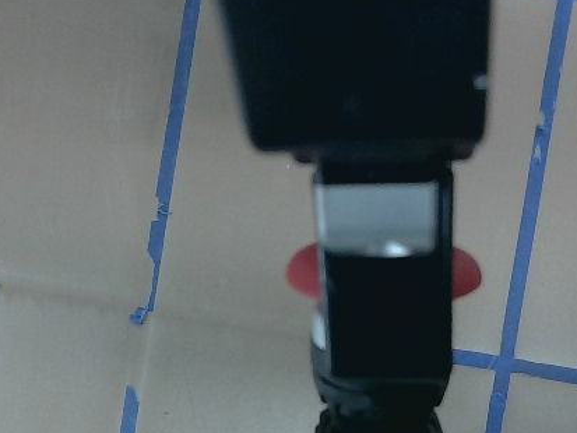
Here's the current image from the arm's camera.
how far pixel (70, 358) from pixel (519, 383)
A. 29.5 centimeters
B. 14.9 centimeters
A
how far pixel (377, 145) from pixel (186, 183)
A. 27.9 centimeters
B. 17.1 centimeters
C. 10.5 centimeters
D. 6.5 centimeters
A
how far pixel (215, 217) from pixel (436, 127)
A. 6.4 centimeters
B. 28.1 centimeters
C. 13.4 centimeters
B
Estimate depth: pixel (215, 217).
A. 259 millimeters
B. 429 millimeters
B
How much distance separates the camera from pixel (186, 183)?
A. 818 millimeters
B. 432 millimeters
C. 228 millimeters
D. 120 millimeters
B
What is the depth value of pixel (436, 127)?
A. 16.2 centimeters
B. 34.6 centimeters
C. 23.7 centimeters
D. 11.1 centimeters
A
